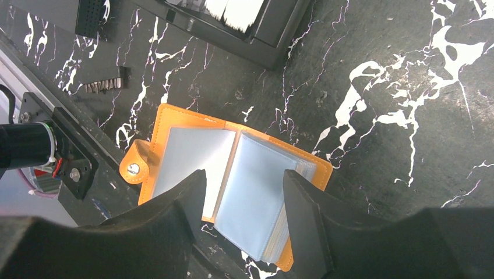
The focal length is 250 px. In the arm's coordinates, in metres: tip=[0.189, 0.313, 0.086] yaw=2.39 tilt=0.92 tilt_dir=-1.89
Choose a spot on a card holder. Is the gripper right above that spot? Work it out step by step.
Card holder: pixel (144, 153)
Where the gripper would land: (276, 162)
Offset right in the picture ~ -0.100 m
Offset up in the picture ~ 0.005 m
Picture right, in the arm's axes = (cos(yaw), sin(yaw)) = (cos(2.39), sin(2.39)) = (-0.731, 0.683)
Picture up, in the arm's axes = (-sin(yaw), cos(yaw)) = (-0.683, -0.731)
Move = offset right * picture right + offset up * picture up = -0.100 * (-0.731, 0.683) + 0.005 * (-0.683, -0.731) = (0.070, -0.072) m
New position = tip + move = (0.189, 0.313) + (0.070, -0.072) = (0.259, 0.241) m
Distance to move = sqrt(0.070**2 + (-0.072)**2) = 0.100 m
Lined up (within 0.02 m)? 0.100 >= 0.02, so no
